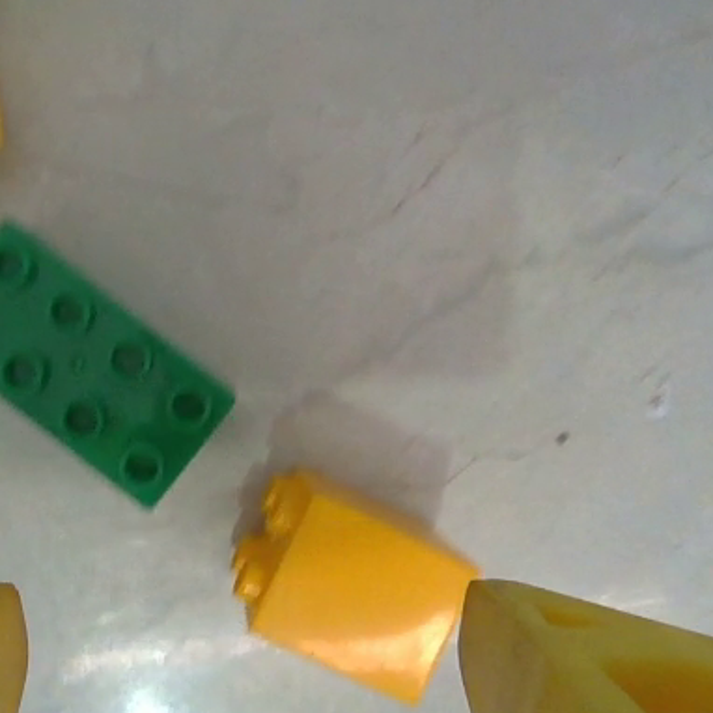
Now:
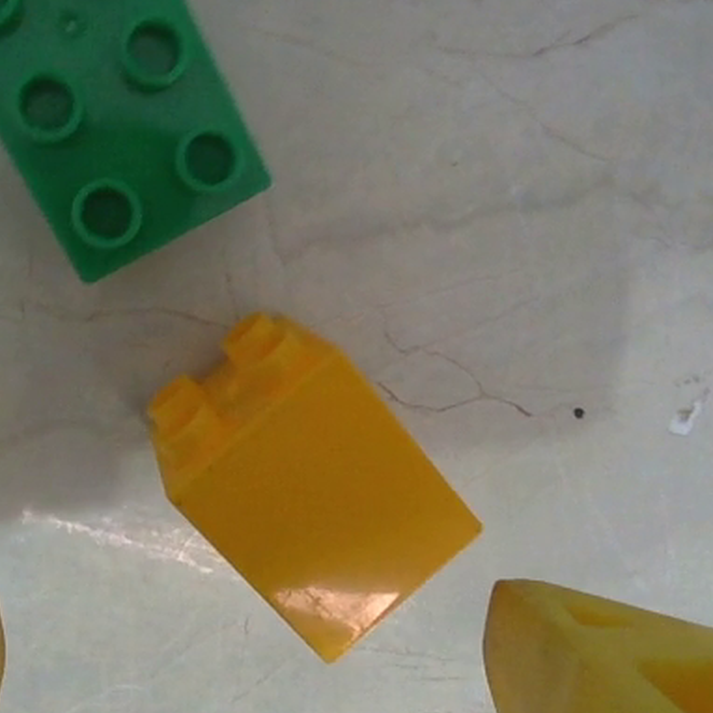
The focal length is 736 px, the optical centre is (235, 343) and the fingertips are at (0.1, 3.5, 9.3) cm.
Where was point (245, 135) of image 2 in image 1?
[205, 379]
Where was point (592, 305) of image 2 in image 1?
[530, 355]
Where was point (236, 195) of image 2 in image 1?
[213, 420]
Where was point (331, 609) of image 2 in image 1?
[395, 667]
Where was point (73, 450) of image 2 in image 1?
[197, 613]
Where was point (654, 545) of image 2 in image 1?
[686, 514]
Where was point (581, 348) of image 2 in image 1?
[538, 389]
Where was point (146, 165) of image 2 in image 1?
[152, 426]
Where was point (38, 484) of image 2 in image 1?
[185, 644]
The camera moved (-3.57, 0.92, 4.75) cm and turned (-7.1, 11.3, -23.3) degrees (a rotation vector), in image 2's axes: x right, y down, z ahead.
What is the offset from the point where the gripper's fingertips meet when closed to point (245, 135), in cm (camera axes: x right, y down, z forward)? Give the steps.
Match in image 1: (205, 379)
Lens distortion: small
With the camera's turn undone = (205, 379) rotated by (7.1, -11.3, 23.3) degrees = (66, 244)
Parallax in x = 66 - 245 = -179 px
Pixels from centre = 66 - 235 = -169 px
Depth = (focal length * move right - pixels from centre * move ahead) / parallax = (736 * (-3.57) - (-169) * 4.75) / (-179) = (-2627.52 - (-802.75)) / (-179) = -1824.77 / (-179) = 10.2 cm
Right of the camera = (x - centre x) * depth / focal length = (245 - 235) * 10.2 / 736 = 0.1 cm
Down from the camera = (y - centre y) * depth / focal length = (135 - 343) * 10.2 / 736 = -2.9 cm
Offset = (right, down, depth) - fingertips = (0.1, -2.9, 10.2) - (0.1, 3.5, 9.3) = (0.0, -6.4, 0.9) cm
If I closed now, would that point be between the fingertips? no
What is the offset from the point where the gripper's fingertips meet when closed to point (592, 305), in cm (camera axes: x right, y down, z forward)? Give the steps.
Match in image 1: (530, 355)
Lens distortion: small
With the camera's turn undone = (530, 355) rotated by (7.1, -11.3, 23.3) degrees = (366, 349)
Parallax in x = 366 - 592 = -226 px
Pixels from centre = 366 - 235 = 131 px
Depth = (focal length * move right - pixels from centre * move ahead) / parallax = (736 * (-3.57) - 131 * 4.75) / (-226) = (-2627.52 - 622.25) / (-226) = -3249.77 / (-226) = 14.4 cm
Right of the camera = (x - centre x) * depth / focal length = (592 - 235) * 14.4 / 736 = 7.0 cm
Down from the camera = (y - centre y) * depth / focal length = (305 - 343) * 14.4 / 736 = -0.7 cm
Offset = (right, down, depth) - fingertips = (7.0, -0.7, 14.4) - (0.1, 3.5, 9.3) = (6.9, -4.2, 5.1) cm
If I closed now, would that point be between the fingertips? no
